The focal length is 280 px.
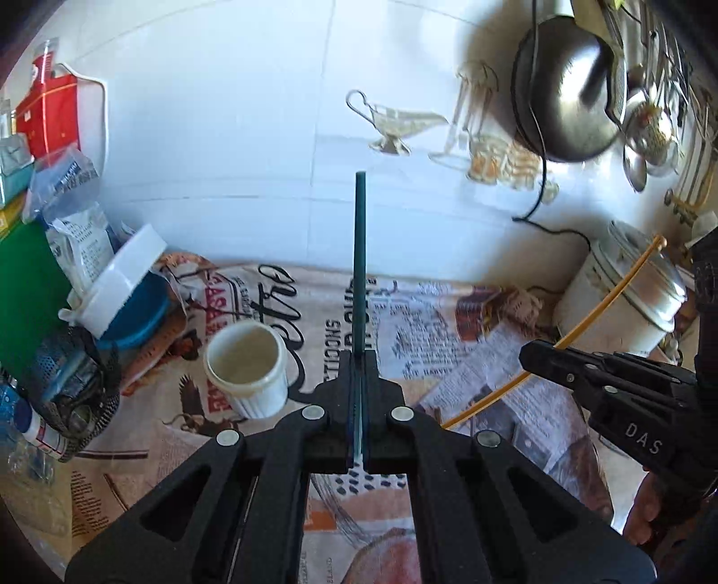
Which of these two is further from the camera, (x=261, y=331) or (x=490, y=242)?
(x=490, y=242)

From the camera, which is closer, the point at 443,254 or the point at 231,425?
the point at 231,425

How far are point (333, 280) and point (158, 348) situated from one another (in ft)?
0.951

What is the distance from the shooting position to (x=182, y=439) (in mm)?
252

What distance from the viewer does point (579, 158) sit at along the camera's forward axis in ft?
0.901

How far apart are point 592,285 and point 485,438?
0.450m

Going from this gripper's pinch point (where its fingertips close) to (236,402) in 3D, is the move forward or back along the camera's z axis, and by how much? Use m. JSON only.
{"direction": "forward", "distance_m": 0.132}

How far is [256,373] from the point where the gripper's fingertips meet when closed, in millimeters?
222

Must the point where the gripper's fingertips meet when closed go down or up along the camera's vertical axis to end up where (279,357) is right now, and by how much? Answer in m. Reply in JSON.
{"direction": "down", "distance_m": 0.035}

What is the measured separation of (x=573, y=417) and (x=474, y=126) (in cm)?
49.4

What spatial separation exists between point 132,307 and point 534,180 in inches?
25.29

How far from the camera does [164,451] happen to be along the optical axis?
23.1 centimetres

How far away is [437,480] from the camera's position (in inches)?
2.07

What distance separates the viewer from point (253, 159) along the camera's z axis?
12.73 inches

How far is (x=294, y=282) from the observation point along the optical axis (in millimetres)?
430

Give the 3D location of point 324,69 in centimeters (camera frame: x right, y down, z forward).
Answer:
(-4.3, -26.2, 25.1)

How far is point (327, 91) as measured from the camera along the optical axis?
0.272 meters

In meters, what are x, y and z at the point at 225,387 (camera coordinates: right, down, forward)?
(-0.131, 0.096, 0.235)

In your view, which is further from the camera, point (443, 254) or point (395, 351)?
point (443, 254)

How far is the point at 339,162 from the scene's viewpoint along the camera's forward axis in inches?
13.33

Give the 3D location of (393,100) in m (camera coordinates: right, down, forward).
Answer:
(0.042, -0.234, 0.284)

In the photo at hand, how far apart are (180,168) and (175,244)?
0.464 feet

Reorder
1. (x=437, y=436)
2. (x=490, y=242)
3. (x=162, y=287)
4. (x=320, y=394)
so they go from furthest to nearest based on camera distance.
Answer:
(x=490, y=242)
(x=162, y=287)
(x=320, y=394)
(x=437, y=436)

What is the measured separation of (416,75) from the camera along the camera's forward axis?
0.260 m

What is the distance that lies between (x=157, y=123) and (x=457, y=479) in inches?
18.25

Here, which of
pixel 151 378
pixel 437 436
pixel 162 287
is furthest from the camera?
pixel 162 287

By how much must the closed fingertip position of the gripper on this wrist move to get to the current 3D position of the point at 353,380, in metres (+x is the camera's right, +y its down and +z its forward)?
(-0.002, -0.001, -0.032)
